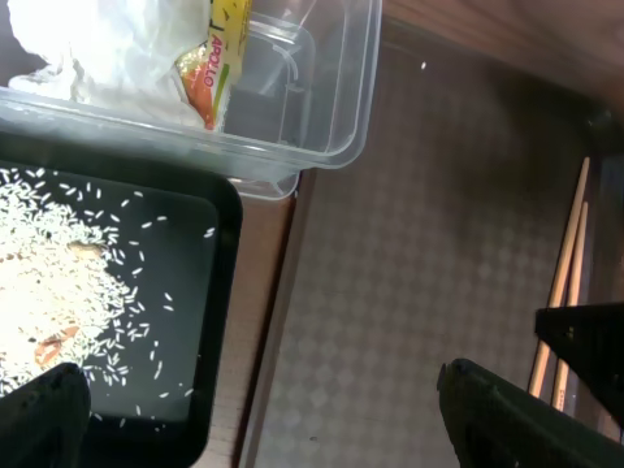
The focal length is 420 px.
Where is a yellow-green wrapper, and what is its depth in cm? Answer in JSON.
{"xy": [212, 65], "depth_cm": 27.9}
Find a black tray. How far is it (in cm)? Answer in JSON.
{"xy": [193, 324], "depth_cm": 29.7}
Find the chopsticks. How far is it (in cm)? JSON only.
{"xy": [559, 287], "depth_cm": 37.1}
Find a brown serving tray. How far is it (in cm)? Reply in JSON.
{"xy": [401, 286], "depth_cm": 33.7}
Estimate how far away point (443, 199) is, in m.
0.35
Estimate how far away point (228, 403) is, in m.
0.30
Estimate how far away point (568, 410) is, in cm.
35.7
